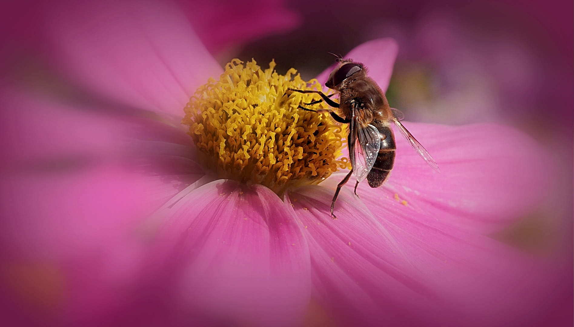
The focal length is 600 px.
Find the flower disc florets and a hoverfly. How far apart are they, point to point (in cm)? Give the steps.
Flower disc florets: pixel (264, 128), depth ~ 5.5 cm
Hoverfly: pixel (366, 125), depth ~ 5.9 cm
Gap in the image plane ~ 1.0 cm
Depth gap = 5.9 - 5.5 = 0.4 cm
Distance = sqrt(gap in the image plane**2 + depth gap**2) = sqrt(1.0**2 + 0.4**2) = 1.1 cm
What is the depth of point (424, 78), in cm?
8.8
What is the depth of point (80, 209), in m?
0.041
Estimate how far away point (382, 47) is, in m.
0.083
